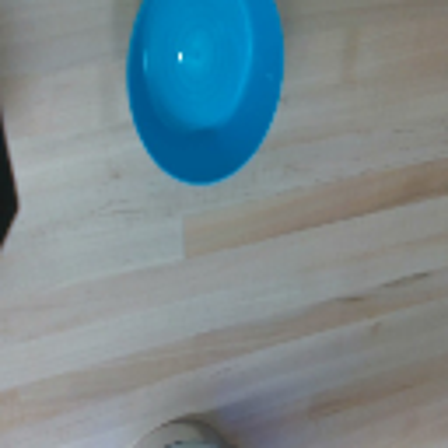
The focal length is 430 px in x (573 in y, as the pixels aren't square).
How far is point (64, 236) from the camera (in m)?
0.344
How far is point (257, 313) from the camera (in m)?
0.425
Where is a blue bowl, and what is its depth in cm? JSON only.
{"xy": [204, 85], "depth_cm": 33.4}
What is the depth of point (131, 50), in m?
0.289
